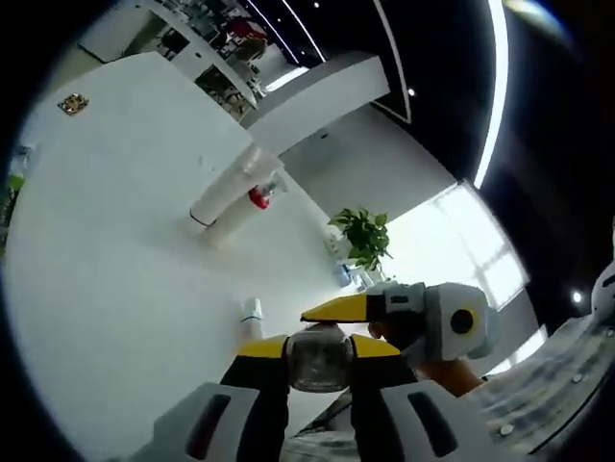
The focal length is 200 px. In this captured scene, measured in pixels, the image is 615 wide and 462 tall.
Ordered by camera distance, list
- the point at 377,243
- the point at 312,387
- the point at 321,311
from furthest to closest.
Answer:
the point at 377,243, the point at 321,311, the point at 312,387

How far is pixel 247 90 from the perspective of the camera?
191.1 cm

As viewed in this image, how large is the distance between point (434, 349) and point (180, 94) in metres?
0.864

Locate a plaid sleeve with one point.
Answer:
(562, 371)

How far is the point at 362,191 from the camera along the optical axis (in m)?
2.712

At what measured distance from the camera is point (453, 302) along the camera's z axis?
0.467 feet

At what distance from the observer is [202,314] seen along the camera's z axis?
0.764ft

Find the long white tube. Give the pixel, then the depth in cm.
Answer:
(223, 189), 24.7 cm

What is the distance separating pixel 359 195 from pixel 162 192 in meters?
2.659

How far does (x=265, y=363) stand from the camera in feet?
0.245

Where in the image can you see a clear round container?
(320, 363)

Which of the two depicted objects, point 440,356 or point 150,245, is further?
point 150,245

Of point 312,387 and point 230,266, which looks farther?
point 230,266

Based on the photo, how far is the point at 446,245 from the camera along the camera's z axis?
2110mm

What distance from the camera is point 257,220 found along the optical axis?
53.3cm

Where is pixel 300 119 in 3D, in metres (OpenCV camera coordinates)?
(-0.216, -1.647, 2.351)

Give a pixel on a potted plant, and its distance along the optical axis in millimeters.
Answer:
[363,236], 1065 millimeters

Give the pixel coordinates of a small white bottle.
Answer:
[253,314]

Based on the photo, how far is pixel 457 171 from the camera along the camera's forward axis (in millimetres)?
2229

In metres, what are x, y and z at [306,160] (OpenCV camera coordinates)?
(-0.176, -1.398, 3.227)

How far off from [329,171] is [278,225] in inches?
101.62

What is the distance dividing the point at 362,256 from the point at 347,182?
203.2cm

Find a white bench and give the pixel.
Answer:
[114, 240]
